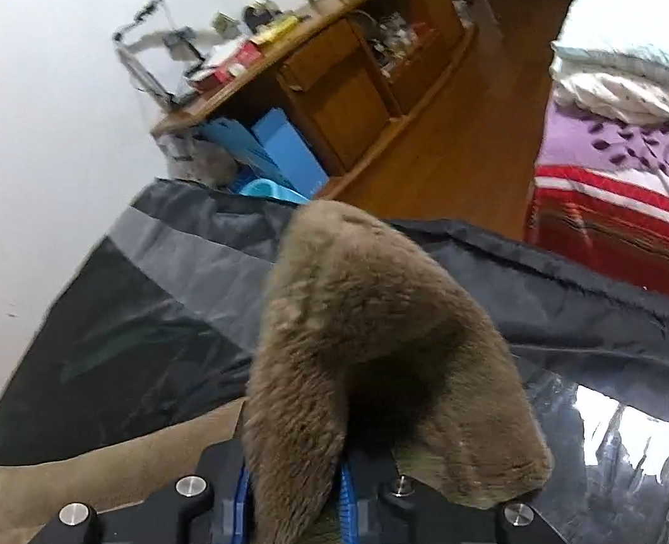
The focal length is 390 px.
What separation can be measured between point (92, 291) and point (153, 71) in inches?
54.58

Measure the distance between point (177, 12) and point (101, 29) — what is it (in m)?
0.36

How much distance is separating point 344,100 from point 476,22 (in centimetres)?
161.0

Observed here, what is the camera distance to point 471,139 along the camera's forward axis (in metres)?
1.46

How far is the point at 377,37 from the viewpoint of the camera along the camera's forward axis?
163.5 centimetres

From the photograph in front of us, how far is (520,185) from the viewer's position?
3.987 ft

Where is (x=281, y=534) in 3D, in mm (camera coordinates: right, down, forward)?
(-11, 59, 73)

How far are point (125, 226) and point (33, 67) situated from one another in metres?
1.25

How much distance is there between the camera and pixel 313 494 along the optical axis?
0.08 meters

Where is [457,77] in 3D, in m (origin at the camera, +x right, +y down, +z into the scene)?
(0.672, -1.047, 1.823)

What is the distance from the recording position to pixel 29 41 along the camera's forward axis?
946 mm

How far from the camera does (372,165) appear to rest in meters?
1.65

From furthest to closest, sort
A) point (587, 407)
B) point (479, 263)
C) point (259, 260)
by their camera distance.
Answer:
point (259, 260) → point (479, 263) → point (587, 407)

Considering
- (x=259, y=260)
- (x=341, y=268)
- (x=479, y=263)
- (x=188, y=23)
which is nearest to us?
(x=341, y=268)

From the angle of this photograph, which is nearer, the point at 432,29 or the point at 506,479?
the point at 506,479

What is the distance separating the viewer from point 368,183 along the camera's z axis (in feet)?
5.18

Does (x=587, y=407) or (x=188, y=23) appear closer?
(x=587, y=407)

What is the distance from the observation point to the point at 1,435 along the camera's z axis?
1.100ft

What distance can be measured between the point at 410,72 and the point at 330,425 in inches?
74.72

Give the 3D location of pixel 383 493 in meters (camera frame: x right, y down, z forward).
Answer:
(0.011, 0.045, 0.071)

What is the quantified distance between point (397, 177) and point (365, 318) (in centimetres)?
152.0

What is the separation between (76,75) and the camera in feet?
3.73

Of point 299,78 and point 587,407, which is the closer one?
point 587,407
